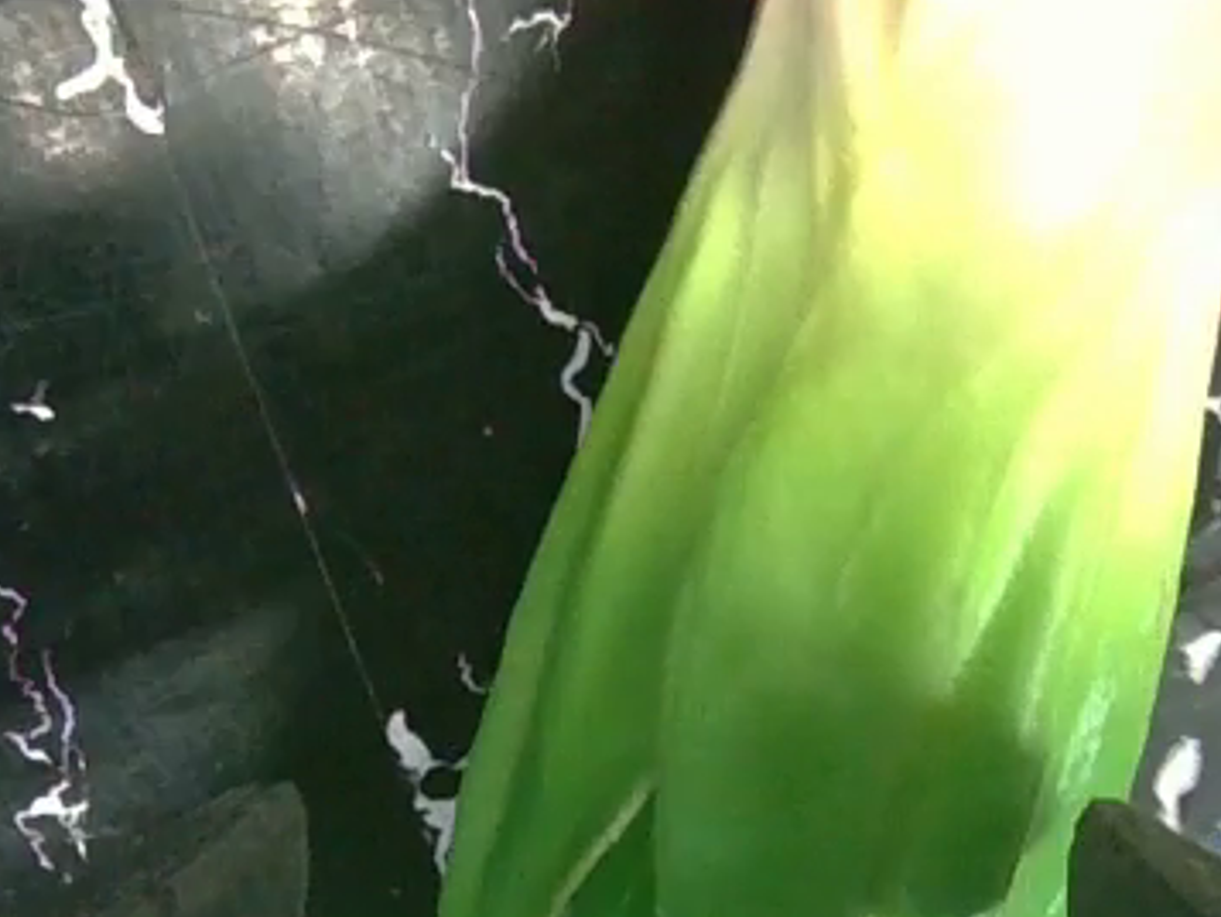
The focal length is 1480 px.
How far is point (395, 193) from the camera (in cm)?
16.0
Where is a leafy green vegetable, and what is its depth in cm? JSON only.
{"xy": [843, 614], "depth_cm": 13.5}
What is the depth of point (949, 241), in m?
0.130
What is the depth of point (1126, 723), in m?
0.156
